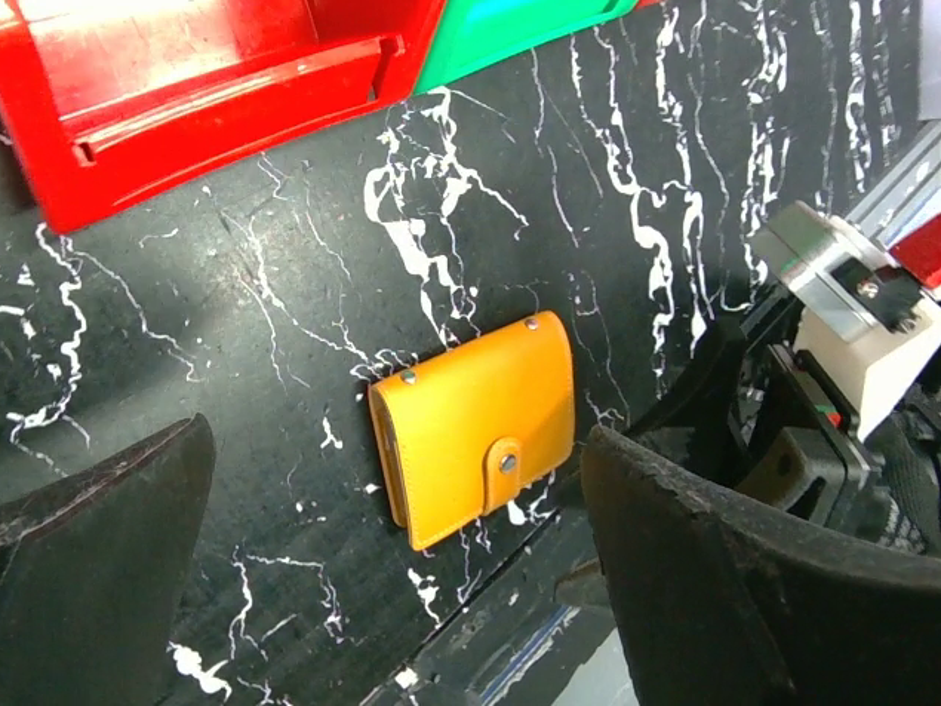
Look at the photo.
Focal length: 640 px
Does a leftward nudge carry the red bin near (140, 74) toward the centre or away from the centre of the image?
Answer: away from the centre
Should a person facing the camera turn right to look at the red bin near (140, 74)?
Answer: yes
